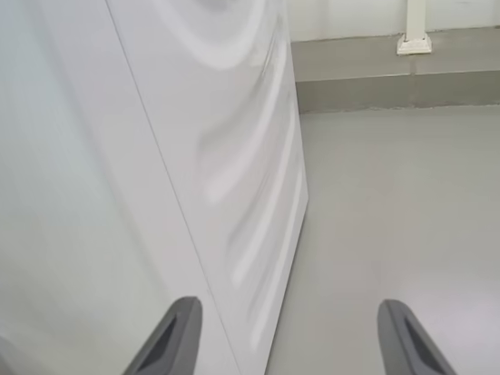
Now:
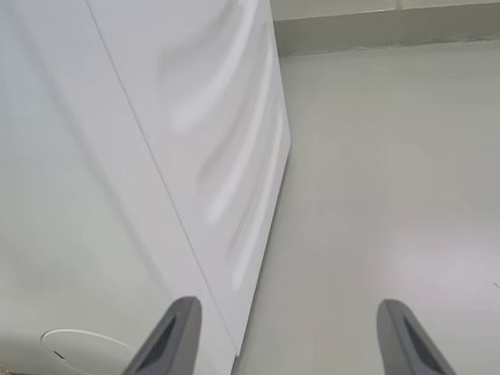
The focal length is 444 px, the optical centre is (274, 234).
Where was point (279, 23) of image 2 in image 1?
[300, 84]
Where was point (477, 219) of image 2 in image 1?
[489, 282]
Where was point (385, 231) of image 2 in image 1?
[398, 291]
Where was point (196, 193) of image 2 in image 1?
[222, 259]
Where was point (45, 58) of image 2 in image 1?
[105, 155]
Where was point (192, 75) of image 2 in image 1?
[224, 151]
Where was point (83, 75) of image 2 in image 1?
[133, 165]
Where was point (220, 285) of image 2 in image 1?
[240, 344]
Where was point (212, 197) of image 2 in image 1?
[236, 260]
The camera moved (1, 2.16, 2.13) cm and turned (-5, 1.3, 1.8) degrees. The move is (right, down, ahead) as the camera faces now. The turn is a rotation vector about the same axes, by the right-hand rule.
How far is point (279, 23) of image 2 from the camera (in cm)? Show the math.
Same point in image 1: (300, 84)
Lens distortion: small
Without the rotation = (300, 84) rotated by (5, -1.3, -1.8) degrees = (285, 39)
Parallax in y = 39 - 23 = 16 px
Pixels from centre = 39 - 234 = -195 px
Depth = (focal length * move down - pixels from centre * move ahead) / parallax = (444 * 2.16 - (-195) * 2.13) / 16 = (959.04 - (-415.35)) / 16 = 1374.39 / 16 = 85.9 cm
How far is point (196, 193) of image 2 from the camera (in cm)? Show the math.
Same point in image 1: (222, 259)
Lens distortion: small
Without the rotation = (222, 259) rotated by (5, -1.3, -1.8) degrees = (212, 222)
Parallax in y = 222 - 193 = 29 px
Pixels from centre = 222 - 234 = -12 px
Depth = (focal length * move down - pixels from centre * move ahead) / parallax = (444 * 2.16 - (-12) * 2.13) / 29 = (959.04 - (-25.56)) / 29 = 984.6 / 29 = 34.0 cm
